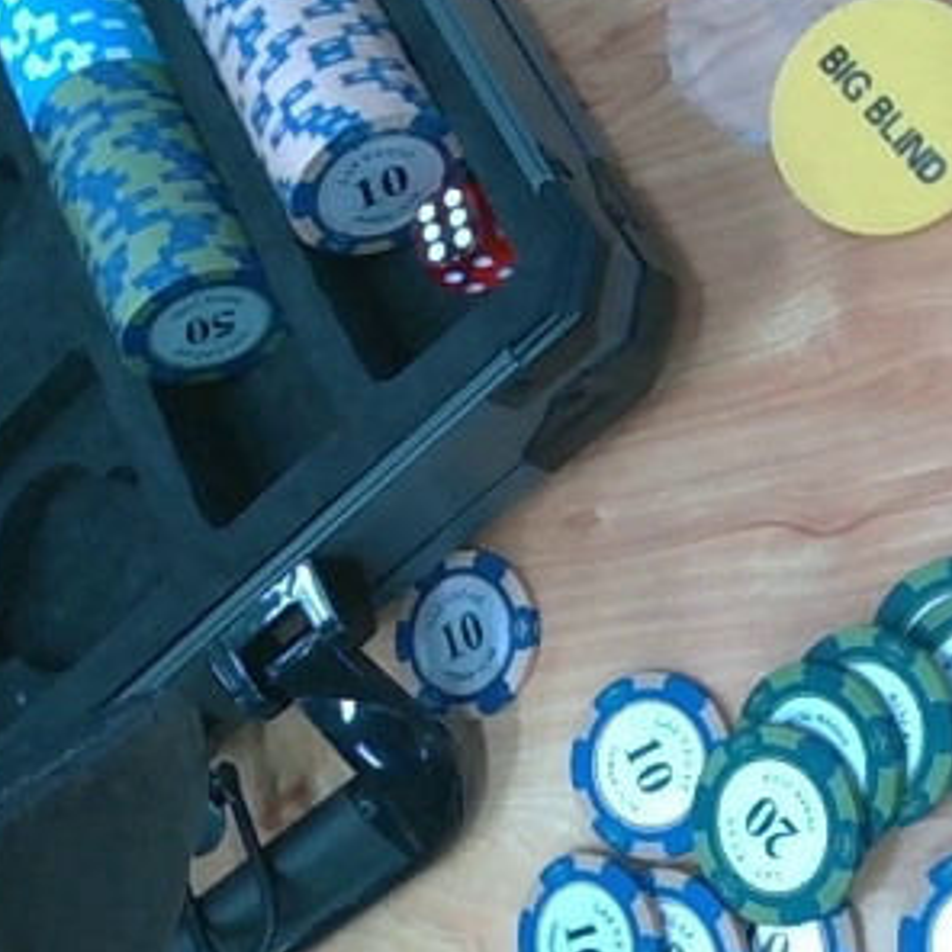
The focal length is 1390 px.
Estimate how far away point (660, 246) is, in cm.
30.9
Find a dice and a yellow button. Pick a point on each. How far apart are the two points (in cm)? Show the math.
Dice: at (458, 233), depth: about 28.1 cm
Yellow button: at (886, 117), depth: about 27.7 cm
Gap in the image plane: about 8.9 cm
Depth gap = 28.1 - 27.7 = 0.4 cm
Straight-line distance = sqrt(gap in the image plane^2 + depth gap^2) = sqrt(8.9^2 + 0.4^2) = 8.9 cm
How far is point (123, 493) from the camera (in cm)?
33.1
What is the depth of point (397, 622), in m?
0.335
